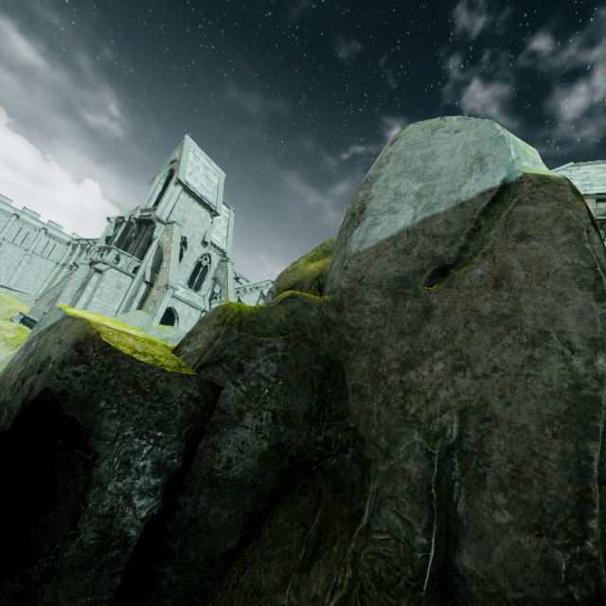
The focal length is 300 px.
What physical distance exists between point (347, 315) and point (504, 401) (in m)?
1.31

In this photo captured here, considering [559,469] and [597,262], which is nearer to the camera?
[559,469]

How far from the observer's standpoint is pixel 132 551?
2131mm

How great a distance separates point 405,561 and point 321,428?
1.04 m

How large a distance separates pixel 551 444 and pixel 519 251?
1.37m

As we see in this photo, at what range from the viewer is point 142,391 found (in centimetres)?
233

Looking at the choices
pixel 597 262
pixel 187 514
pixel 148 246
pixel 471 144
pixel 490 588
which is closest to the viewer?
pixel 490 588

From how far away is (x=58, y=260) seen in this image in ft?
168

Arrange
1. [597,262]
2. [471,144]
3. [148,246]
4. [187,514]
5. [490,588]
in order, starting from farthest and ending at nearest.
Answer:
[148,246]
[471,144]
[187,514]
[597,262]
[490,588]

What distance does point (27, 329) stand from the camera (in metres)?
26.1

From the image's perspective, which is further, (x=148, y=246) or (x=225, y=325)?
(x=148, y=246)

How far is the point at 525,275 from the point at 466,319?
54cm

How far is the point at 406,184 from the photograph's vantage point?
3266mm

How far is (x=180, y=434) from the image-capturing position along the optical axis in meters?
2.38

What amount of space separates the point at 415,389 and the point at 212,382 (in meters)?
1.61

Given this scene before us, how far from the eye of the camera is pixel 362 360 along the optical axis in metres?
2.53

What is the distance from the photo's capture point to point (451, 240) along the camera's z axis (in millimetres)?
2748

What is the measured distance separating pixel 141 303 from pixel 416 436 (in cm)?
2797

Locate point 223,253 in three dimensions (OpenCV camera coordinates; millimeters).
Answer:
(-8660, -5445, 33188)

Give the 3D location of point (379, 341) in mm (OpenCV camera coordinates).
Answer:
(634, 319, 2521)

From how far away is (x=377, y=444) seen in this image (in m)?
2.14

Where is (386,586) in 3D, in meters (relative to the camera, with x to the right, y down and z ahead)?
(0.48, 1.61, 1.72)

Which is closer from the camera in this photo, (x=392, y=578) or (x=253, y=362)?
(x=392, y=578)
